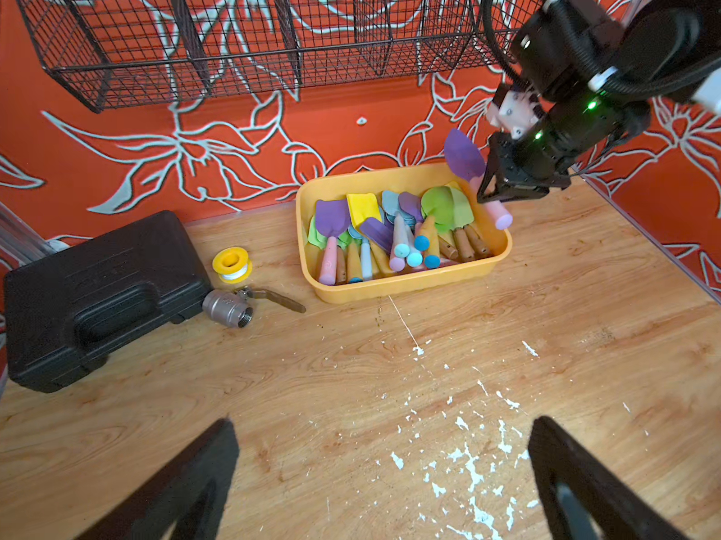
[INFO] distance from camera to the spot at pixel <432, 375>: 17.5 inches.
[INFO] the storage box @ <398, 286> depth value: 18.9 inches.
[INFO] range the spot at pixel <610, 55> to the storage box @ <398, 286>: 13.6 inches.
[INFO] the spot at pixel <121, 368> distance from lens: 18.1 inches.
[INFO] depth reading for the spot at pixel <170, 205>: 23.8 inches.
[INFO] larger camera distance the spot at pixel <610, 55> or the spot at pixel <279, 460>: The spot at pixel <279, 460>.
